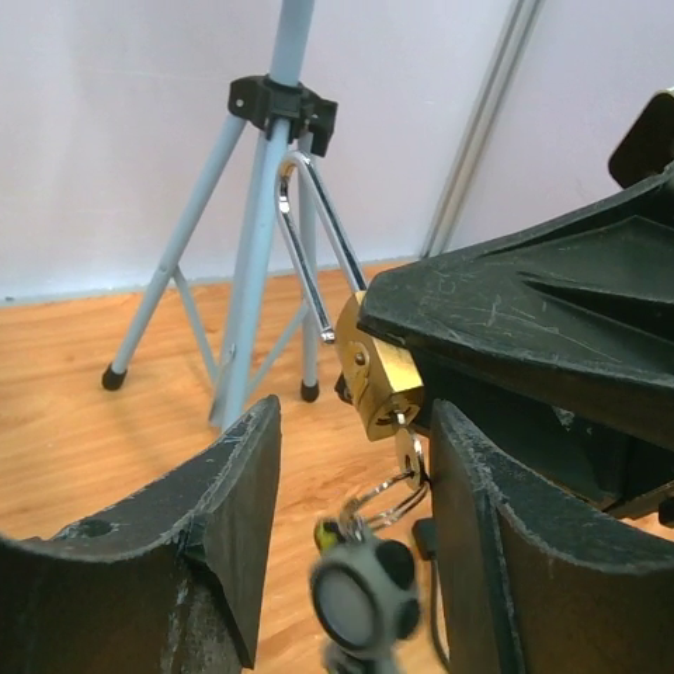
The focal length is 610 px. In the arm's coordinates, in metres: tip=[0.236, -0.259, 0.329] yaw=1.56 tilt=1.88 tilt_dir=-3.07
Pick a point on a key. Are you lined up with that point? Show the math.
Key: at (410, 452)
Where the gripper would land if lowered straight down: (356, 413)
Gap right in the image ~ 0.010 m
Gap up in the image ~ -0.017 m
Image right, in the arm's axes = (cos(yaw), sin(yaw)) = (cos(1.56), sin(1.56)) = (0.011, 1.000)
Image up, in the arm's axes = (-sin(yaw), cos(yaw)) = (-1.000, 0.011)
Move = gap right * image right + gap up * image up = 0.010 * (0.011, 1.000) + (-0.017) * (-1.000, 0.011) = (0.017, 0.010) m
New position = tip + move = (0.236, -0.259) + (0.017, 0.010) = (0.253, -0.249) m
Distance to move = sqrt(0.017**2 + 0.010**2) = 0.01972 m
Lined up (within 0.02 m)? 0.01972 < 0.02, so yes
